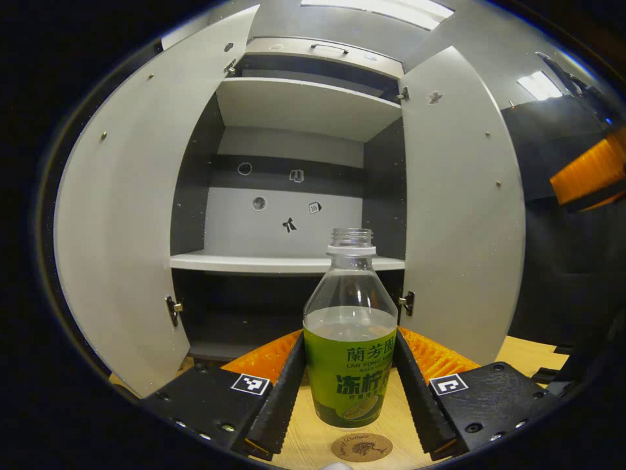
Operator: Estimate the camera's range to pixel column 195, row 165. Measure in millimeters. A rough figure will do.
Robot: Around 397 millimeters.
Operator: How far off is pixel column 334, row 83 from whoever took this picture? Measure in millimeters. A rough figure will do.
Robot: Around 484 millimeters.
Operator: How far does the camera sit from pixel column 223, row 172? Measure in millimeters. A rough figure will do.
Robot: Around 565 millimeters.
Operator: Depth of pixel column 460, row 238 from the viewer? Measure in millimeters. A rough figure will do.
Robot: Around 267 millimeters.
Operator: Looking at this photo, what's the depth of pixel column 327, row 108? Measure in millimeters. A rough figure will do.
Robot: Around 465 millimeters.
